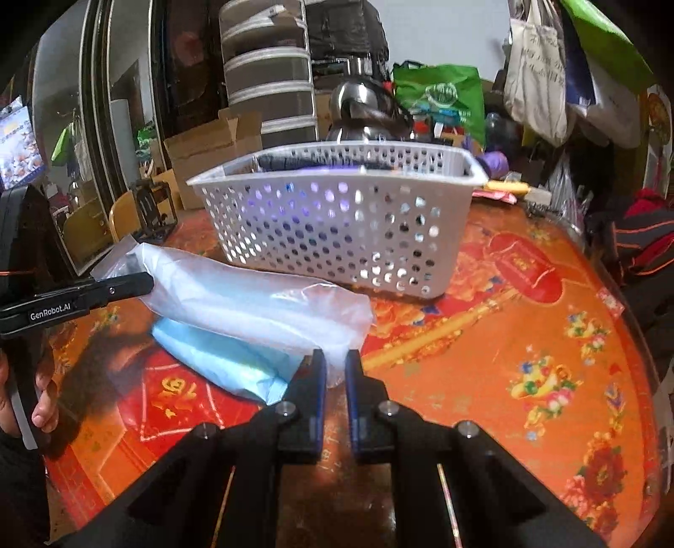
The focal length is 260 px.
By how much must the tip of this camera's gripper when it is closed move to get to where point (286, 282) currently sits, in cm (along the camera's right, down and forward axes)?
(-3.1, -4.1, 3.5)

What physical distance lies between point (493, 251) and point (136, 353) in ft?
1.526

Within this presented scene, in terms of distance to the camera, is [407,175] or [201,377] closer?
[407,175]

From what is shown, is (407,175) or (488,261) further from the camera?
(488,261)

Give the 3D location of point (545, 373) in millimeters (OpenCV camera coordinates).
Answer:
(182, 72, 158)

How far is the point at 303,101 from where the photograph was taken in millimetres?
539

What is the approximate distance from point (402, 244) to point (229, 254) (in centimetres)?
20.9

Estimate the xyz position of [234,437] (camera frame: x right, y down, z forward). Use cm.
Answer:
(-3.1, 4.6, 6.7)

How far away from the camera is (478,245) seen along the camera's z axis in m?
0.322

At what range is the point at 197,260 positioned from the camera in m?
0.192

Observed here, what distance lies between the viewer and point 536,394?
146mm

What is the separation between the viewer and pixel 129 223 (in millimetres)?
501

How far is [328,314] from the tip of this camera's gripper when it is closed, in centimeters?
2.5

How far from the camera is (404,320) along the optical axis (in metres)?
0.229

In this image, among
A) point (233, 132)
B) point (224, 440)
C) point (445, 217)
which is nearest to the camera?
point (224, 440)

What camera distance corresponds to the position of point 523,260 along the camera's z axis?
0.287 meters

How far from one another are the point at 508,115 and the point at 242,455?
50.46 inches

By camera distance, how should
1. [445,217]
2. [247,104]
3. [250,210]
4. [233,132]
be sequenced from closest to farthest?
[445,217] < [250,210] < [233,132] < [247,104]

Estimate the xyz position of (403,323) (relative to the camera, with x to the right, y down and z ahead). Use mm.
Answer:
(63, 31, 227)

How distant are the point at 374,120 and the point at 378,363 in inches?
15.73

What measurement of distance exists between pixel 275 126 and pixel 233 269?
53.3cm

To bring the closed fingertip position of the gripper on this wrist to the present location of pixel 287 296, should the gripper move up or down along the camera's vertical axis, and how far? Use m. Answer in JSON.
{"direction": "up", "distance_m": 0.032}

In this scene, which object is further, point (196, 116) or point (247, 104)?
point (196, 116)

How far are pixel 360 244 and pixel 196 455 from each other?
7.60 inches

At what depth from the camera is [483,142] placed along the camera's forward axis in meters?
0.814

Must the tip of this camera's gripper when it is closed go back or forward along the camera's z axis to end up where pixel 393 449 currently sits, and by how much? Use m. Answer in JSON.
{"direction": "back", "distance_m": 0.066}

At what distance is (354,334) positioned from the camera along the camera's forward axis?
0.124 m
